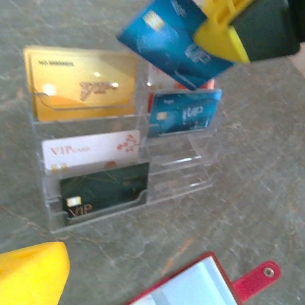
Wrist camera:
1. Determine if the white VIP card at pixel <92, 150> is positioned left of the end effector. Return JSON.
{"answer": true}
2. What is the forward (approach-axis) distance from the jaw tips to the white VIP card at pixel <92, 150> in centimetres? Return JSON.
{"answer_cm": 14.1}
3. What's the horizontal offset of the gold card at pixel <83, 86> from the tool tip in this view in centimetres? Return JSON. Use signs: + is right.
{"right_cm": -9.6}
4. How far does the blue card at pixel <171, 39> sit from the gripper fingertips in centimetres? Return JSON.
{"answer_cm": 14.7}
